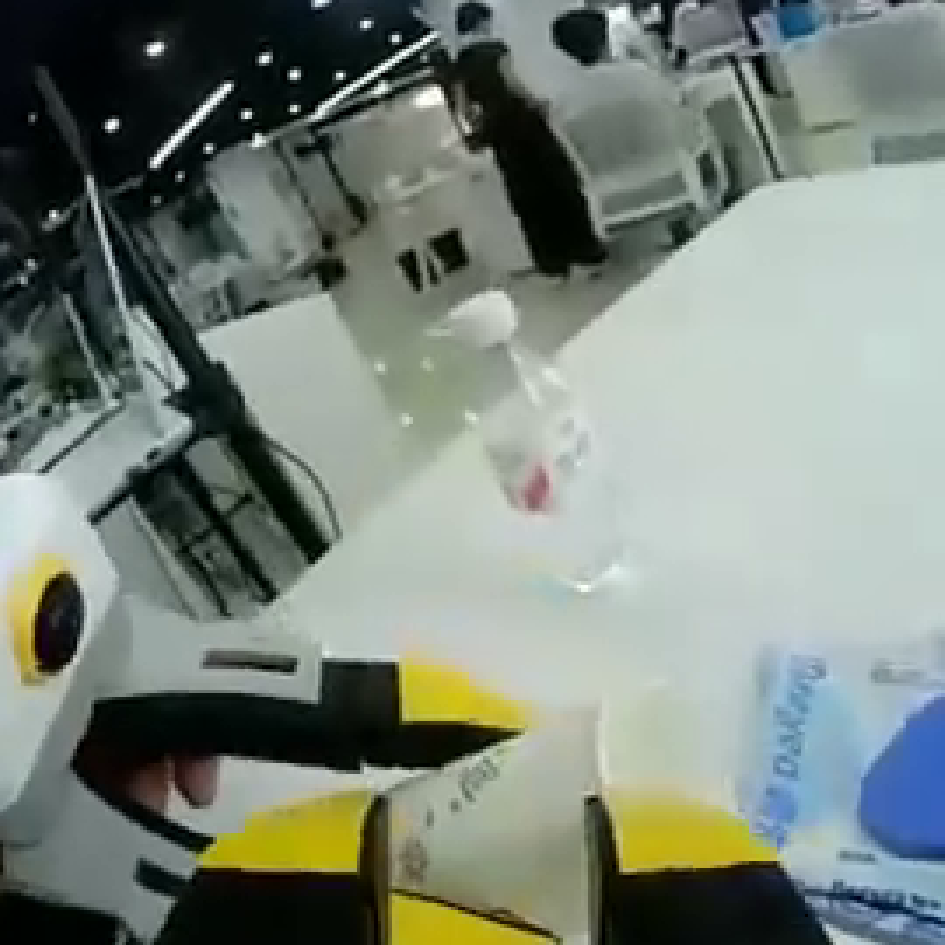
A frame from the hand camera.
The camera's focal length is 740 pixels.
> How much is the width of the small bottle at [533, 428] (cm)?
5.7 centimeters
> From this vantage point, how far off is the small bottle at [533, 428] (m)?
0.372 meters
